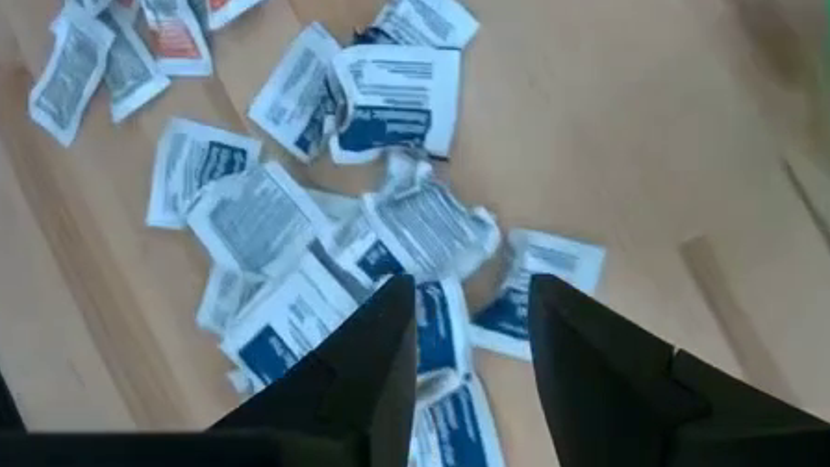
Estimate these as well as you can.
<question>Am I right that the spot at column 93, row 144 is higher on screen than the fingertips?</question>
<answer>Yes.</answer>
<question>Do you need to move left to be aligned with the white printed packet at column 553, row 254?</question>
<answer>No.</answer>
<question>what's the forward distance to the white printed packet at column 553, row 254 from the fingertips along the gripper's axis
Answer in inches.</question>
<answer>Approx. 4.5 in.</answer>
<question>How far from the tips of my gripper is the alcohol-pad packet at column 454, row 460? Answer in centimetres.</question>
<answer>Approx. 16.1 cm.</answer>
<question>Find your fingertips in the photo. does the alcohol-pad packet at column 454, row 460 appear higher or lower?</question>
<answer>Lower.</answer>
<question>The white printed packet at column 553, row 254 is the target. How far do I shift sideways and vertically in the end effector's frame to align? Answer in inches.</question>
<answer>1.5 in right; 1.7 in down.</answer>
